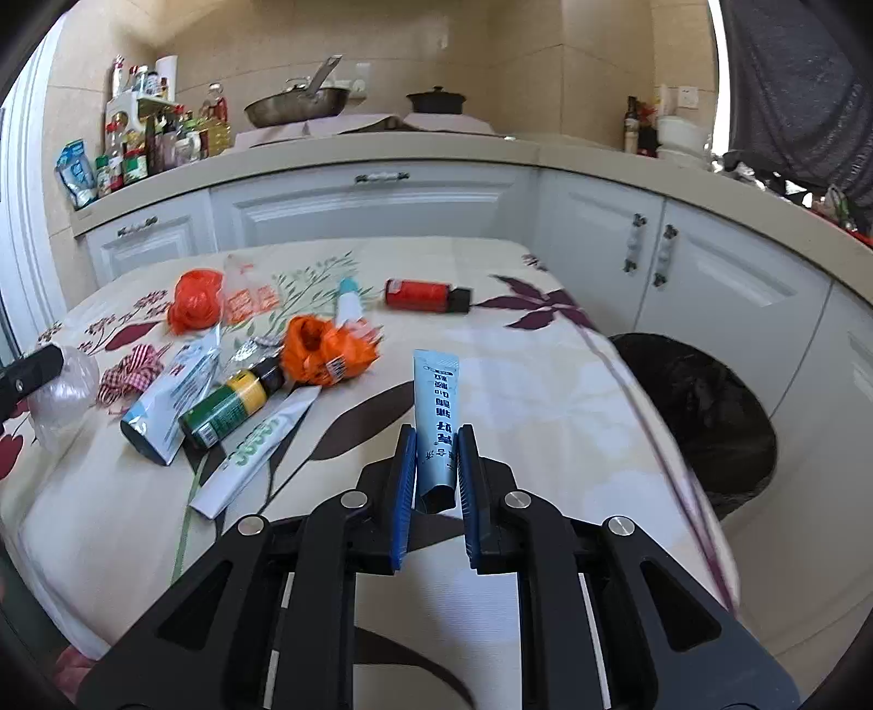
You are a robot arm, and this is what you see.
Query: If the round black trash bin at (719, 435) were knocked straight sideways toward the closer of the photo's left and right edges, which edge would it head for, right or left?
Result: Right
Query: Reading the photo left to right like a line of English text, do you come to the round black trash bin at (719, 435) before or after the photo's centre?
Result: After
